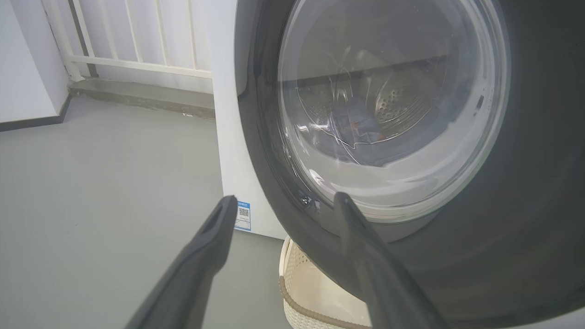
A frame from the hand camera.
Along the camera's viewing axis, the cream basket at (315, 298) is 520mm out.
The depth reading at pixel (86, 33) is 1229mm.
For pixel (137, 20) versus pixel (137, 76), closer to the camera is pixel (137, 20).
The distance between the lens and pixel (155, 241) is 565mm.
